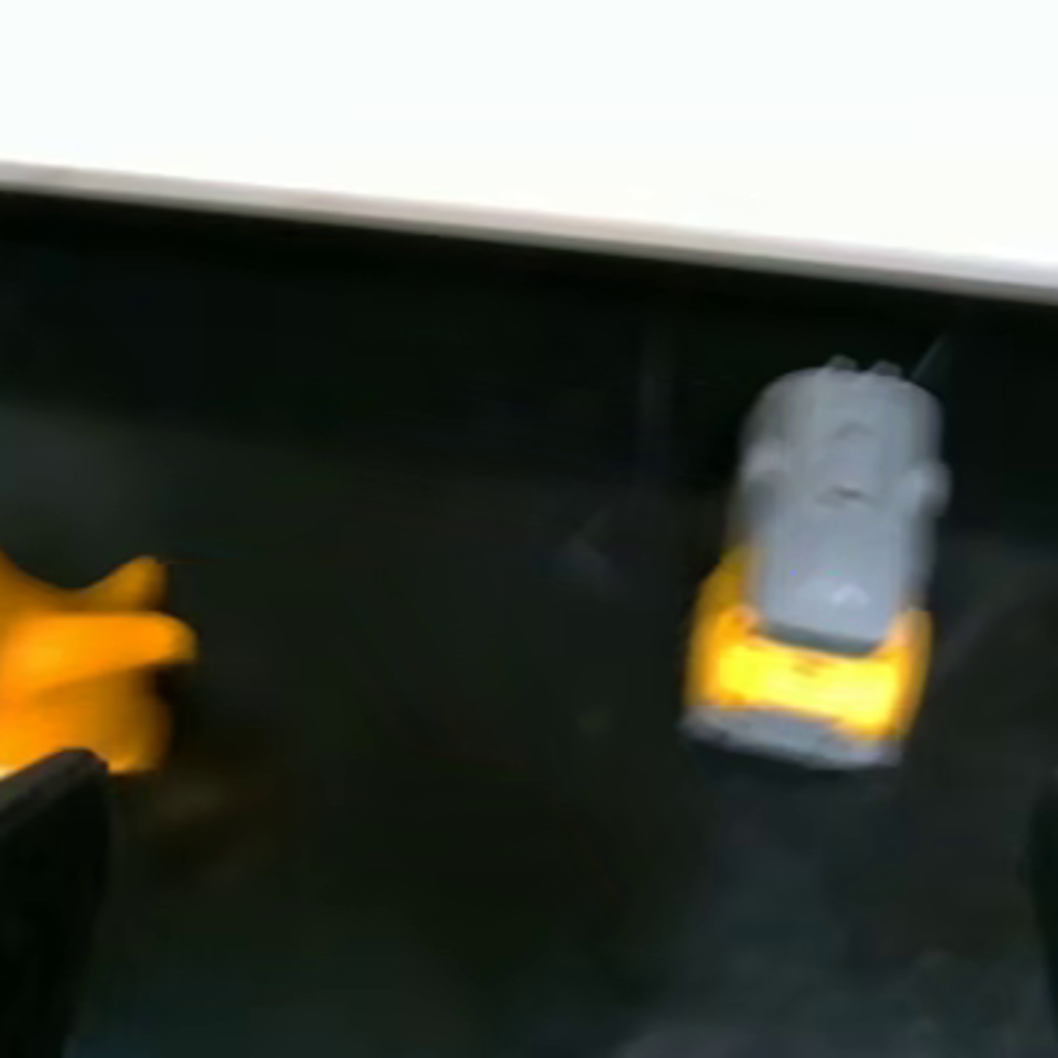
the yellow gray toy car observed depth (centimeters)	24.8
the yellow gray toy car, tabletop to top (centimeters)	7.3
